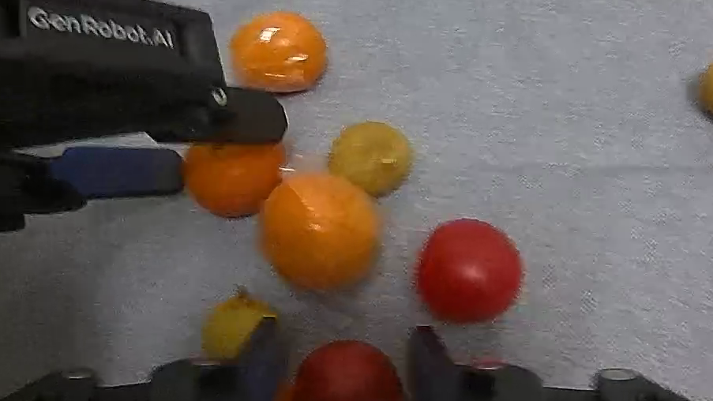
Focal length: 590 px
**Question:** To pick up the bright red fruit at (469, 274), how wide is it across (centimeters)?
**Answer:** Around 3.2 centimeters across.

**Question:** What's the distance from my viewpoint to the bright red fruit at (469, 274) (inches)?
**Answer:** About 6.6 inches.

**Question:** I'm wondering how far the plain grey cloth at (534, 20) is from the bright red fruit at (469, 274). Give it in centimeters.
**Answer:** Estimated: 12.9 centimeters.

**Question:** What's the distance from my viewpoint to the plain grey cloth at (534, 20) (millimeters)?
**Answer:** 237 millimeters.

